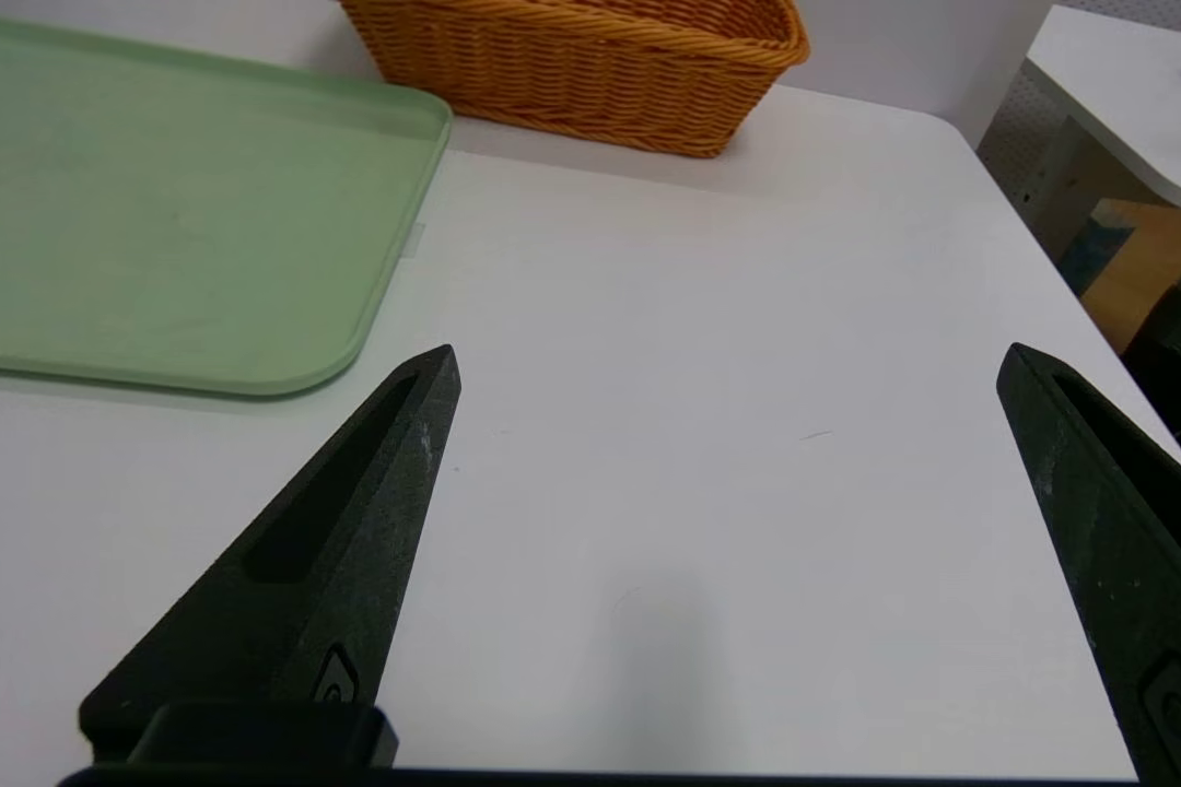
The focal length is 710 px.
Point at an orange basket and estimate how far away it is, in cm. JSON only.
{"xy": [584, 66], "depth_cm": 41.8}
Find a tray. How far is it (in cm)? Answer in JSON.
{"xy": [158, 207], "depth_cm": 33.6}
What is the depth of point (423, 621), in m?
0.22
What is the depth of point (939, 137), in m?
0.59
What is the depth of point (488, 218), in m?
0.39
